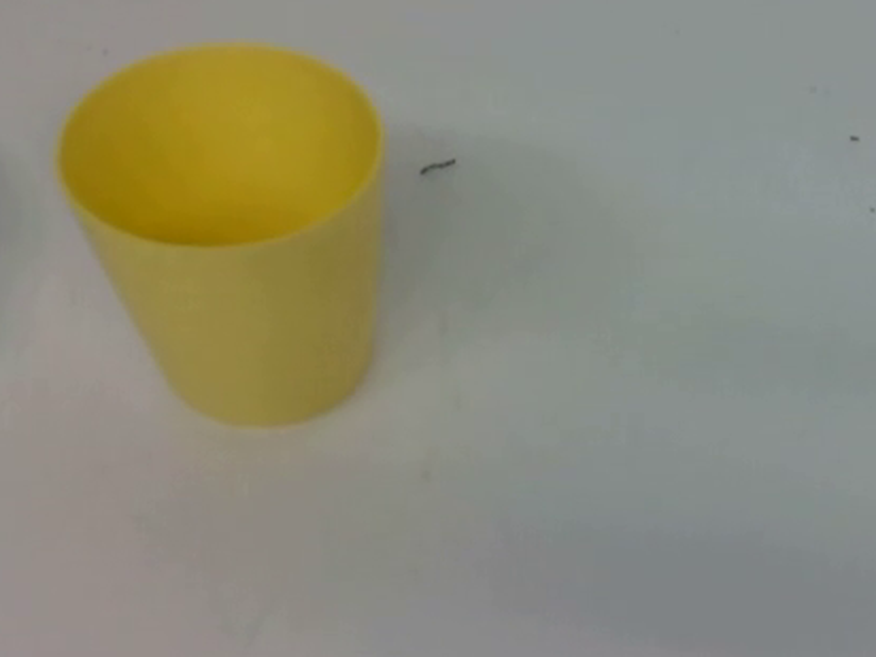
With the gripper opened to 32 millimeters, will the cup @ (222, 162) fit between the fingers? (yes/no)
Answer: no
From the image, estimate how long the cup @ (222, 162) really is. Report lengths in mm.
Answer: Somewhere around 102 millimeters.
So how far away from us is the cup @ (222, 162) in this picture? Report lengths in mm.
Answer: Its depth is about 356 millimeters.
